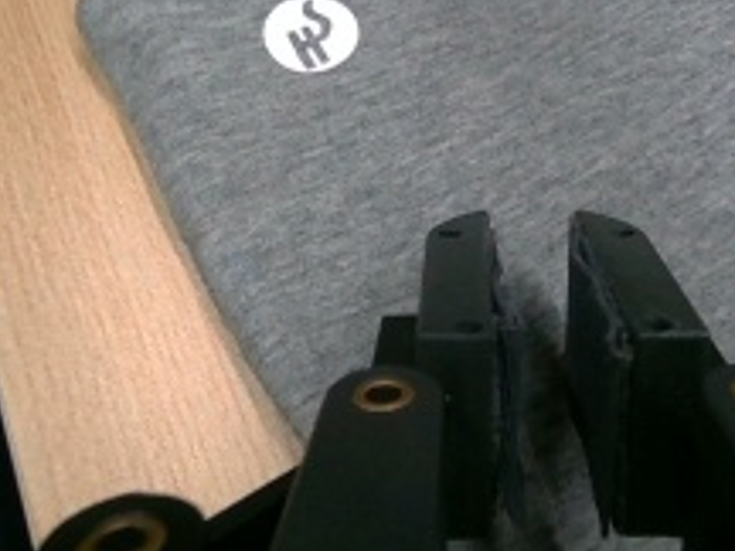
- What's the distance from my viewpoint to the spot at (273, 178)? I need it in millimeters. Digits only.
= 144
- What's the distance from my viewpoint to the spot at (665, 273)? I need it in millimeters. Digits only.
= 81
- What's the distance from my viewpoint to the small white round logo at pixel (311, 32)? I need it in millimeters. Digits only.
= 160
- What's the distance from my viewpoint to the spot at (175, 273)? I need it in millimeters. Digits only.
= 141
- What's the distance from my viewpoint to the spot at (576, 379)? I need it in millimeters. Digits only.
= 91
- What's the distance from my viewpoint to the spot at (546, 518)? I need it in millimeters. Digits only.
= 96
